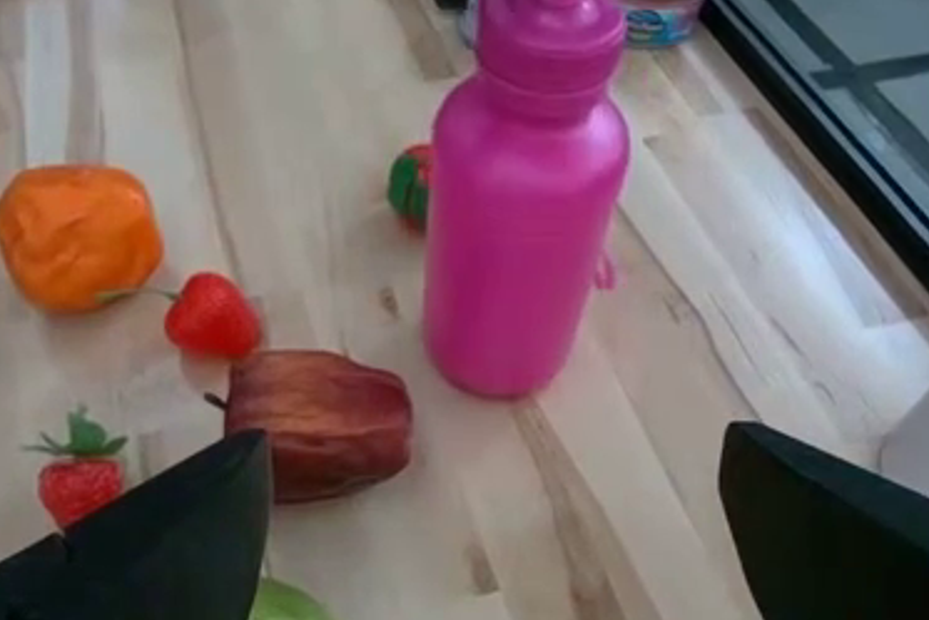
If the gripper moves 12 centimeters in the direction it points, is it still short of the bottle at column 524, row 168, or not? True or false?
True.
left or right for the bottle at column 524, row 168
Right.
